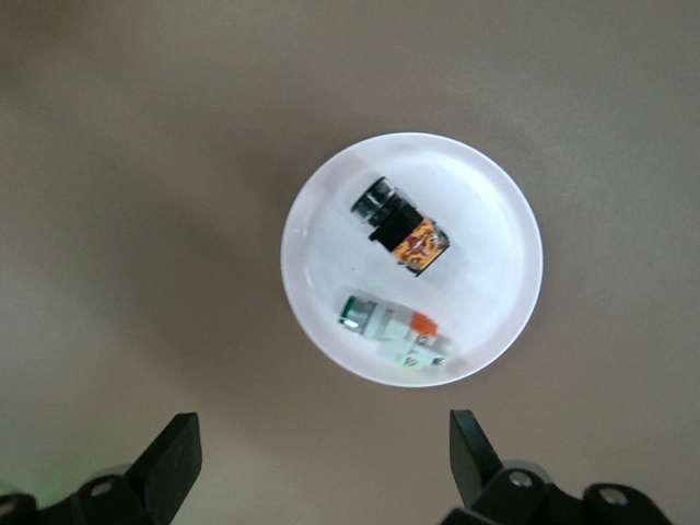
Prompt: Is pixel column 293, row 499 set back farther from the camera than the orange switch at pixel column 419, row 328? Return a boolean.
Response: The camera can't see the orange switch from here.

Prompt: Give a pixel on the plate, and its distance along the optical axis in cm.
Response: column 504, row 197, 28.7 centimeters

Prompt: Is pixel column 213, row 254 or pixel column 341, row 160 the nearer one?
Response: Pixel column 341, row 160

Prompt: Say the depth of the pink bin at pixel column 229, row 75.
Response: I don't see the pink bin anywhere in the frame.

